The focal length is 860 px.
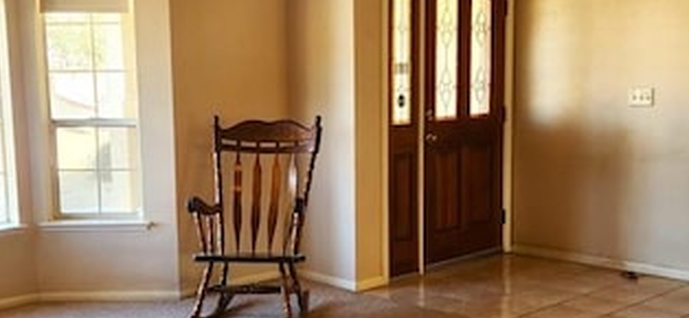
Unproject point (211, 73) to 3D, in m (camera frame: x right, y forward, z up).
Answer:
(-0.75, 4.85, 0.48)

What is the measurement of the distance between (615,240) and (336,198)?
1.85 meters

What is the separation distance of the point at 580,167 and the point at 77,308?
323cm

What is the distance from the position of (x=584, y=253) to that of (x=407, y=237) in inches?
49.6

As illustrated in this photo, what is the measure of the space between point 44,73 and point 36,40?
0.18 meters

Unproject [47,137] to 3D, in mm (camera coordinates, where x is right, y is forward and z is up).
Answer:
(-1629, 4657, 119)

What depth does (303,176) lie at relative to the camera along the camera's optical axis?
16.7 feet

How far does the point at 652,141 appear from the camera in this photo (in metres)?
5.25

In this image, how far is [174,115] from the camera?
469 cm

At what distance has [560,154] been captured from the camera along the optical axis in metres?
5.72

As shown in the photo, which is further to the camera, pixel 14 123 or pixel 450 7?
pixel 450 7

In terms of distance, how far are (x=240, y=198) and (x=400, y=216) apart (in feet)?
3.40

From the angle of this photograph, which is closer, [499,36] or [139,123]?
[139,123]

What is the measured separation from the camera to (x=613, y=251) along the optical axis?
5.51m

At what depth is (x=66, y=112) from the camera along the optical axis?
4.71 m

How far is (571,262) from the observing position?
5.69 metres

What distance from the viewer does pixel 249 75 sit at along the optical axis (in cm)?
502

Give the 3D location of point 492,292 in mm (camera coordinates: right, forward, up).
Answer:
(839, 4898, -763)

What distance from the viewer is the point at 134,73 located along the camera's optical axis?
4711mm

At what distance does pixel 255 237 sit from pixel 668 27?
2.69 meters
